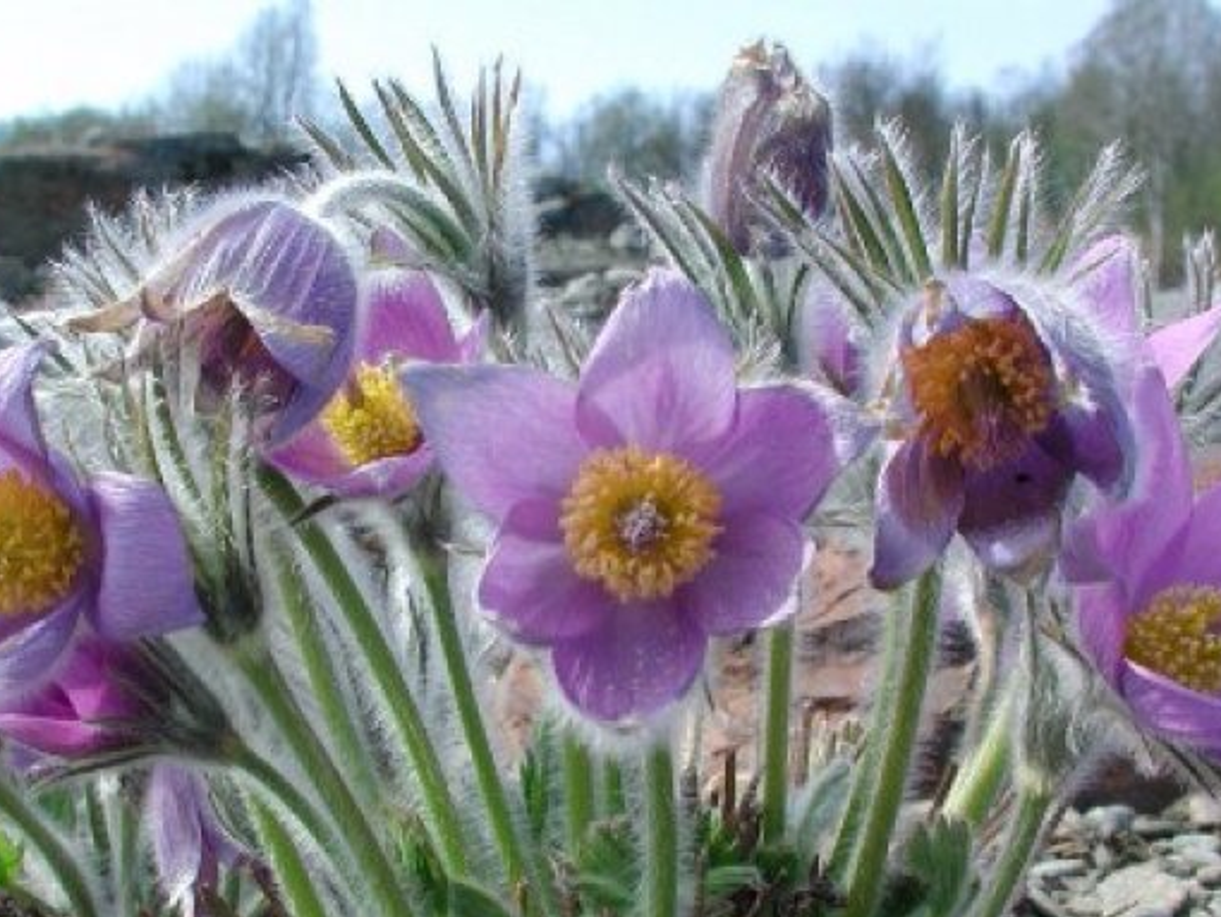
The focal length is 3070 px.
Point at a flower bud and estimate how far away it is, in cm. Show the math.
Location: (764, 142)
Endpoints: (745, 252), (781, 46)
Apparent span = sqrt((781 - 745)^2 + (252 - 46)^2) = 209 px
Actual span: about 3.4 cm
Distance from the camera = focal length * actual span / apparent span = 3070 * 3.4 / 209 = 49.9 cm
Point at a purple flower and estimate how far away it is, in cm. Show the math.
Location: (630, 494)
Endpoints: (602, 331), (688, 685)
Apparent span = sqrt((688 - 602)^2 + (685 - 331)^2) = 364 px
Actual span: about 4.9 cm
Distance from the camera = focal length * actual span / apparent span = 3070 * 4.9 / 364 = 41.3 cm
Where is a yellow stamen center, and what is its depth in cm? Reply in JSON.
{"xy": [1, 544], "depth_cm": 41.1}
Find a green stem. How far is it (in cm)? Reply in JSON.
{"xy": [887, 774], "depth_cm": 44.8}
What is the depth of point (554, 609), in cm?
41.0
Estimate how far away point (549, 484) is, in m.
0.412
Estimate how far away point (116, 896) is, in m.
0.620
